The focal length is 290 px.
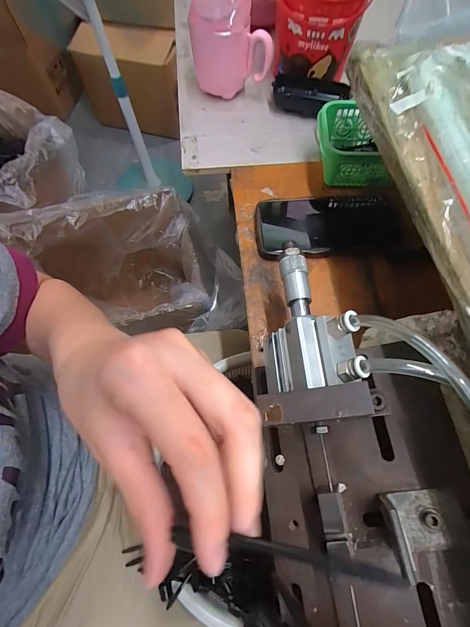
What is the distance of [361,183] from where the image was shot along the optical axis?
0.369 m

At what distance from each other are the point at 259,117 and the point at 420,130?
0.279 m

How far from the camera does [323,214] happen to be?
411 mm

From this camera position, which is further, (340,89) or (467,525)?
(340,89)

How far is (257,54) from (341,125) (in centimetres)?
17.4

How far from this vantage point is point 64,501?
31.3 centimetres

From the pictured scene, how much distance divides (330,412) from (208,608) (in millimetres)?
366

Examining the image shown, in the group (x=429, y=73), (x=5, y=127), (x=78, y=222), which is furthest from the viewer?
(x=5, y=127)

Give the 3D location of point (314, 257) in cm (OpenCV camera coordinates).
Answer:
(9.2, -6.2, 33.6)

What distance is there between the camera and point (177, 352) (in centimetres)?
12.8

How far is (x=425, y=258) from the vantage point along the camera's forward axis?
317mm

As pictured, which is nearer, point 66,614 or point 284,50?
point 66,614

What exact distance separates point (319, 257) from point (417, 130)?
0.144 meters

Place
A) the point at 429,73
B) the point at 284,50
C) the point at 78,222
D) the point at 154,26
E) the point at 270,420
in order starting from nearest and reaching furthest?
the point at 270,420, the point at 429,73, the point at 284,50, the point at 78,222, the point at 154,26

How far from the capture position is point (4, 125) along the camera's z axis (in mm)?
1018

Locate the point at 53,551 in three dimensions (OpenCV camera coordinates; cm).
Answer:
(-18.4, 24.4, 30.2)

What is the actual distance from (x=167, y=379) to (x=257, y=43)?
0.489 metres

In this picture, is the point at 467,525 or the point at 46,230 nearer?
the point at 467,525

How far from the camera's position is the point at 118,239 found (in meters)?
0.747

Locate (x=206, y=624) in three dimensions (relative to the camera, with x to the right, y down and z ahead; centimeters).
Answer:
(-3.3, 37.8, 34.5)

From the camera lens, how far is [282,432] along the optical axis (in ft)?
0.795

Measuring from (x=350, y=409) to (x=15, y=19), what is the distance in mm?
1859

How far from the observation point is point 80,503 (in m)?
0.324
